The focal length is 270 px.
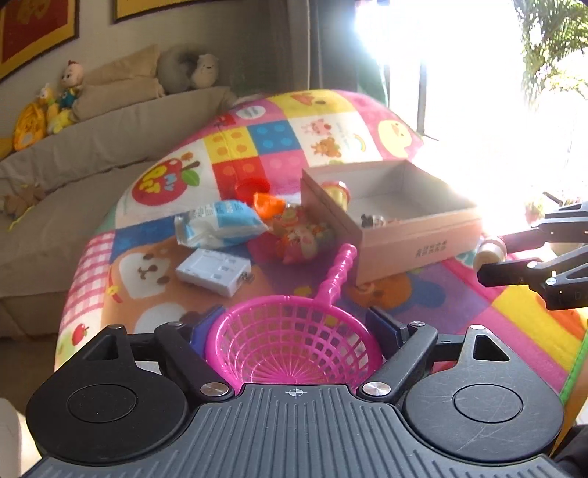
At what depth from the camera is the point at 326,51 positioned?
1.094 m

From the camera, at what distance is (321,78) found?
89.2 centimetres

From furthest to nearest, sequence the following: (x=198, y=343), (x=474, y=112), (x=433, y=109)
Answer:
1. (x=433, y=109)
2. (x=474, y=112)
3. (x=198, y=343)

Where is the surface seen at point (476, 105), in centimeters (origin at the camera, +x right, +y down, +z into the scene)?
(161.5, -122.4, 182.2)

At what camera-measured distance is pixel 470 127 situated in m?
1.996

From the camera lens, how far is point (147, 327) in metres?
0.247

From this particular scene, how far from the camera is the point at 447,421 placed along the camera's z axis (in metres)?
0.045

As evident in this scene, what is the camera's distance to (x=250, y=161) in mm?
537

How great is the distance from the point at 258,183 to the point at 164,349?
44.5cm

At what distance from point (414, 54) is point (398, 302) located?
315.2cm

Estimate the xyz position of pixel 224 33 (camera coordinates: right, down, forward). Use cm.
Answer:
(-36.9, -110.3, 110.0)

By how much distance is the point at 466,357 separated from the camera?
0.218 ft

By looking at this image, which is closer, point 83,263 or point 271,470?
point 271,470

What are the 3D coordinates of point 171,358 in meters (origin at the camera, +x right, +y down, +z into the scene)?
(-0.037, 0.035, 0.071)

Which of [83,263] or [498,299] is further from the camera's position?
[83,263]

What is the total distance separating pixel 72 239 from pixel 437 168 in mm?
1020

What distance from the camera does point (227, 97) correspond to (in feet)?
3.558

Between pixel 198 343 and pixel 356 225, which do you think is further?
pixel 356 225

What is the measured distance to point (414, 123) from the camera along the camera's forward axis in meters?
2.687

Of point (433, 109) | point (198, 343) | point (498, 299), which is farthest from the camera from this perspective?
point (433, 109)

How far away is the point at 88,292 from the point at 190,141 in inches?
15.82

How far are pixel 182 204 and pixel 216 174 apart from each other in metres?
0.093

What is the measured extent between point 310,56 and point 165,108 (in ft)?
2.227
